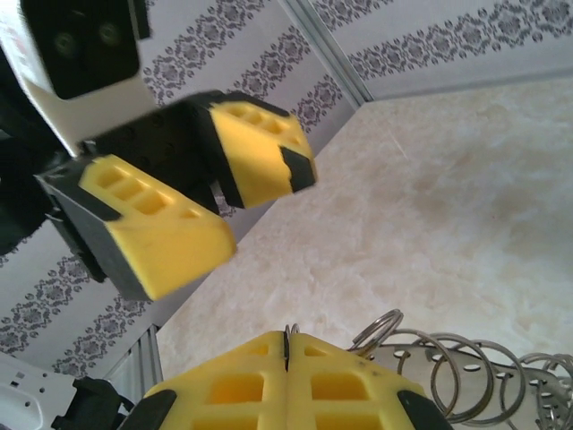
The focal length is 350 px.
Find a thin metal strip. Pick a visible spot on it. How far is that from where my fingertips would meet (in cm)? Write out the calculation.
Where the fingertips would meet: pixel (289, 351), depth ≈ 9.3 cm
Thin metal strip: pixel (319, 44), depth ≈ 79.8 cm
Forward = object depth - fingertip depth = 79.8 - 9.3 = 70.5 cm
Right of the fingertips ≈ 7.3 cm
Down from the fingertips ≈ -43.2 cm
Distance = sqrt(forward^2 + right^2 + down^2) = sqrt(70.5^2 + 7.3^2 + (-43.2)^2) = 83.0 cm
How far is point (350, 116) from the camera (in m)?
0.888
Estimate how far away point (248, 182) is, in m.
0.183
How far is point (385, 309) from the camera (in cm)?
39.8
